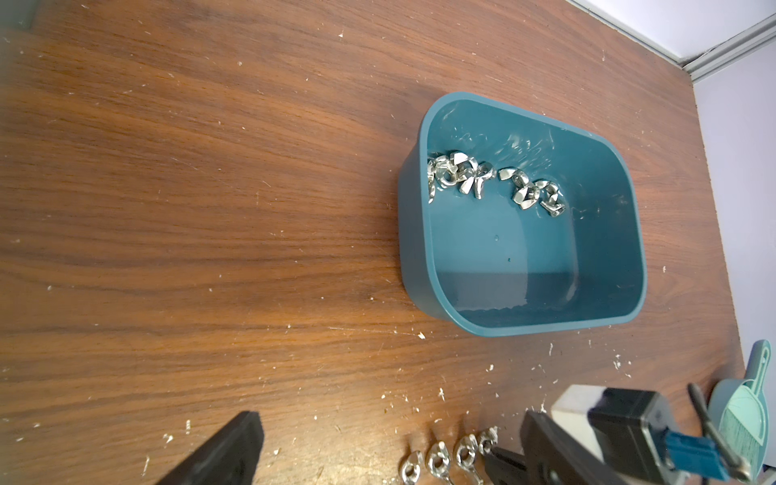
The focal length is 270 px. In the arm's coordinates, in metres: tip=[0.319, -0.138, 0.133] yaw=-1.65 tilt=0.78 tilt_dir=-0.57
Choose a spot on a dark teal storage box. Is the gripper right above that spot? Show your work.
Dark teal storage box: at (524, 260)
Going straight down, the gripper lands at: (322, 368)
Gap right in the picture ≈ 0.209 m
Gap up in the picture ≈ 0.090 m
Picture right, in the arm's axes = (cos(yaw), sin(yaw)) = (cos(-1.65), sin(-1.65)) = (-0.079, -0.997)
Picture up, in the arm's axes = (-sin(yaw), cos(yaw)) = (0.997, -0.079)
Move = gap right × picture right + gap up × picture up = 0.209 × (-0.079, -0.997) + 0.090 × (0.997, -0.079) = (0.073, -0.215) m
New position = tip + move = (0.319, -0.138) + (0.073, -0.215) = (0.392, -0.353) m
Length of the move = √(0.073² + (-0.215)²) = 0.227 m
Lined up (within 0.02 m)? 0.227 ≥ 0.02, so no
